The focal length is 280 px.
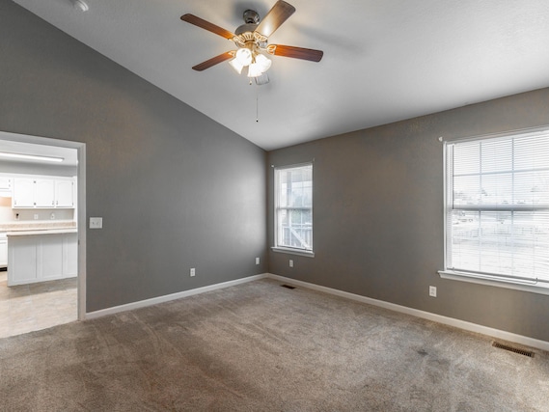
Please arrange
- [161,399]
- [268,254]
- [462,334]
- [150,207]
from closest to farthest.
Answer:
[161,399] → [462,334] → [150,207] → [268,254]

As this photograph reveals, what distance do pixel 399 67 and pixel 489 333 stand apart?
9.61 feet

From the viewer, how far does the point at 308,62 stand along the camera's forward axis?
9.71 feet

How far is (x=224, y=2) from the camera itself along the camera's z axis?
240cm

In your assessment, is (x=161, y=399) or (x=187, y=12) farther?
(x=187, y=12)

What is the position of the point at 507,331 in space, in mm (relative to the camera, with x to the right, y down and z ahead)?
(2392, 1293, 2958)

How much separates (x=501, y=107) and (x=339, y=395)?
3215 millimetres

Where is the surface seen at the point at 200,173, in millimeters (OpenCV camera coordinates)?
(-1185, -521, 4466)

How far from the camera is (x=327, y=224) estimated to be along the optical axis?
457 centimetres

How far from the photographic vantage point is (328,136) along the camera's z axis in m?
4.54

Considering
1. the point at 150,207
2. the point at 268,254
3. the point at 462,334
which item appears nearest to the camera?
the point at 462,334

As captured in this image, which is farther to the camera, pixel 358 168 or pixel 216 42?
pixel 358 168

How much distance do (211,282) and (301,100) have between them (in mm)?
3089

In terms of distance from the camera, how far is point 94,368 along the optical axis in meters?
2.35

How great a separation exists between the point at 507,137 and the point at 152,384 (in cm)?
405

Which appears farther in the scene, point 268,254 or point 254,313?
point 268,254

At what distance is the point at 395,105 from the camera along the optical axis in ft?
11.2

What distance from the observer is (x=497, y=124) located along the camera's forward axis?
3.03m

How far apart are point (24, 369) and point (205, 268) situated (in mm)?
2433

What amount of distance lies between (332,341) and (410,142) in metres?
2.58

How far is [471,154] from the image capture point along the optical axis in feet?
10.6

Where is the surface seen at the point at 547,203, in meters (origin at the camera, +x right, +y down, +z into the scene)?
(2.64, -0.03, 2.79)

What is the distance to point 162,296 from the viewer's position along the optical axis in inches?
158
